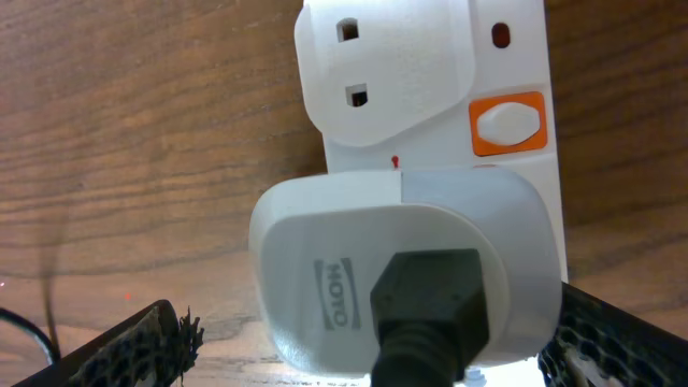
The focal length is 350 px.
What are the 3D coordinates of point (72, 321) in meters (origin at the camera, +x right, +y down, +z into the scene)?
(-0.138, 0.067, 0.177)

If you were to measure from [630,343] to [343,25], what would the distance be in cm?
9.7

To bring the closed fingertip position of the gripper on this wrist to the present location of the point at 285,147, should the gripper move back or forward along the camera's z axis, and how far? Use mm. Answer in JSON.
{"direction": "forward", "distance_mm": 41}

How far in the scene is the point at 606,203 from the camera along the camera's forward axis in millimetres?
111

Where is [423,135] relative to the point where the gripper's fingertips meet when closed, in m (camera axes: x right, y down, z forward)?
(0.023, -0.050, 0.002)

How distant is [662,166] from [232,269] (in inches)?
6.16

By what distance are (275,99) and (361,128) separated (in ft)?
0.164

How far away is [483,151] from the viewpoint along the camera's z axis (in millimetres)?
95

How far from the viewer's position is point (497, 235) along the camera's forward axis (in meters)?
0.066

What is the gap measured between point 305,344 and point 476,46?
0.086 m

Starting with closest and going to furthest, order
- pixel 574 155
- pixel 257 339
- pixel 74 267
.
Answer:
1. pixel 574 155
2. pixel 257 339
3. pixel 74 267

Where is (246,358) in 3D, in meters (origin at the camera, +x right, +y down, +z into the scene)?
(-0.042, 0.074, 0.154)

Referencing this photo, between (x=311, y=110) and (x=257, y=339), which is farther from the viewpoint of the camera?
(x=257, y=339)

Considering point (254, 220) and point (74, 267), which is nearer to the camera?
point (254, 220)

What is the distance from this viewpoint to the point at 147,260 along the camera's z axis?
16.0 centimetres

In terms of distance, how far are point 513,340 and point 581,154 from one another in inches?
2.86

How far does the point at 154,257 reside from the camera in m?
0.159

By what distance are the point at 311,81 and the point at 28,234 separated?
17.8cm

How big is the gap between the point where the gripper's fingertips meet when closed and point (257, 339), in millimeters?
73

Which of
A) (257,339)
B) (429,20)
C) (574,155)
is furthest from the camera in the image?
(257,339)

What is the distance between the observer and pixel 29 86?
0.536 feet

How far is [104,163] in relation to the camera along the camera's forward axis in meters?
0.158

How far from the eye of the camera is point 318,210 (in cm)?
7.5

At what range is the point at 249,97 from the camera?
5.37 inches

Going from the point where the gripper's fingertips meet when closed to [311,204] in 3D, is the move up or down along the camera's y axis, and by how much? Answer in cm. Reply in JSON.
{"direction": "up", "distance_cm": 3.2}

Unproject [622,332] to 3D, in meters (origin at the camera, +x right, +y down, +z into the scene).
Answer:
(0.052, 0.026, 0.064)

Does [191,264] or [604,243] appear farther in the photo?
[191,264]
